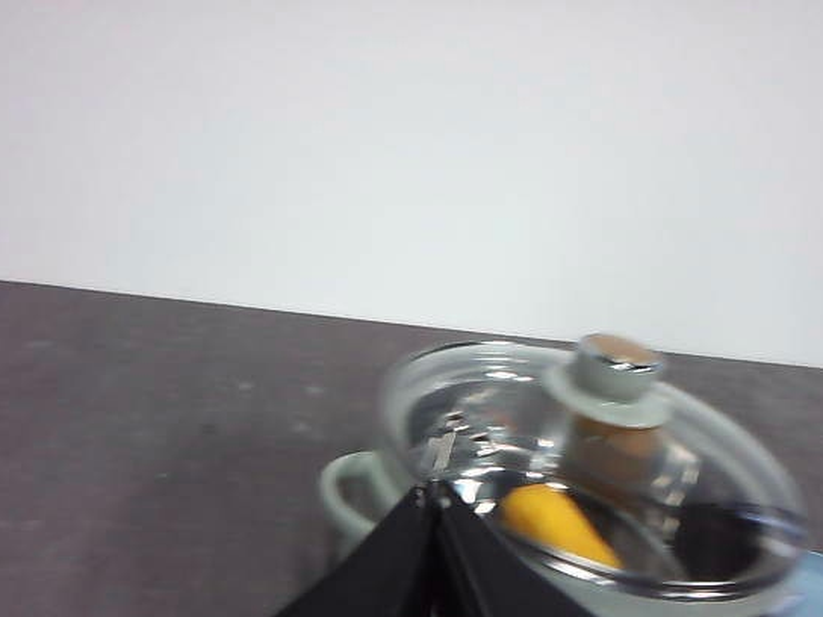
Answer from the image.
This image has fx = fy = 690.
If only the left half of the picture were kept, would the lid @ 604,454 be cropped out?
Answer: yes
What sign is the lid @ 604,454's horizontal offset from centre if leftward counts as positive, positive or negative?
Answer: negative
